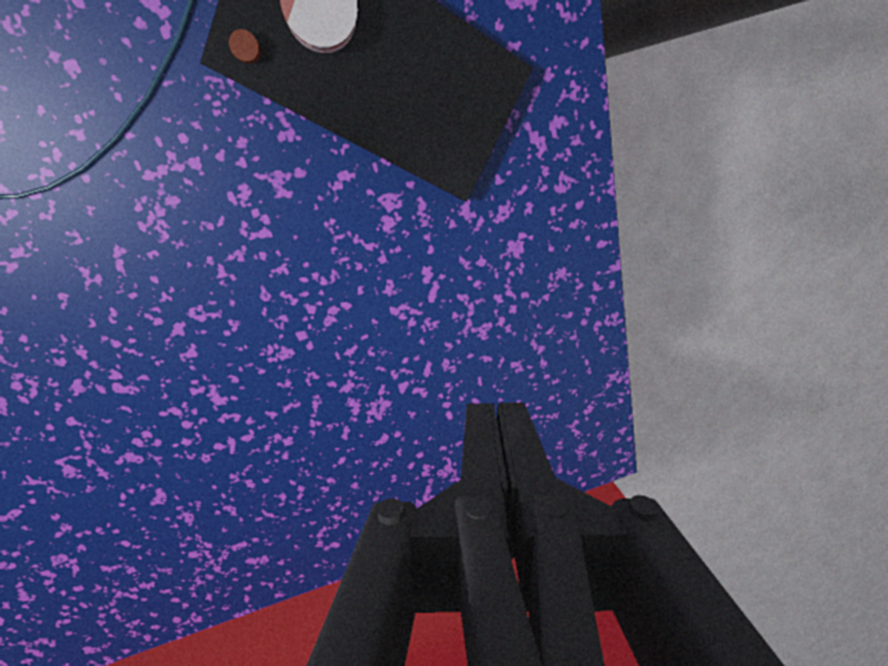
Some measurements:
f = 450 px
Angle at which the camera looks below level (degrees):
64
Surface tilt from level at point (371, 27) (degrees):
0
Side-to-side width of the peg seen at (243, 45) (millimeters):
14
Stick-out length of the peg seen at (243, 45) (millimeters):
10
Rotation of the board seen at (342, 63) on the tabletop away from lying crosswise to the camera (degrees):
27
